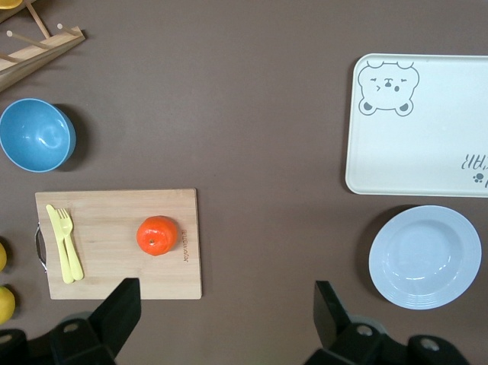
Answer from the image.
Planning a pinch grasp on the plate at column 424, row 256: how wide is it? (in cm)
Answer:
About 22.2 cm across.
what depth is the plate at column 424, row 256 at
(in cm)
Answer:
60.7 cm from the camera.
